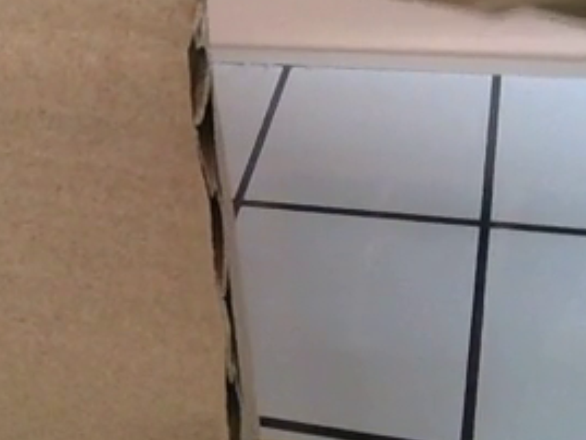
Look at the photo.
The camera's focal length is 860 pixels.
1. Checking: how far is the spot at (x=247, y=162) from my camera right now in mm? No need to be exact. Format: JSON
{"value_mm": 380}
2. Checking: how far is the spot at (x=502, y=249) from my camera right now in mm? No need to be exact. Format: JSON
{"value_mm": 330}
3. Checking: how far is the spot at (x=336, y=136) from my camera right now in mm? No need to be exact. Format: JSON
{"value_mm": 386}
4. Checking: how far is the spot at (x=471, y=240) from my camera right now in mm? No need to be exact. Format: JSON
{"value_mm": 335}
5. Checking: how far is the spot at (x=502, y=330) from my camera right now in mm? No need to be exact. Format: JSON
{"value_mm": 304}
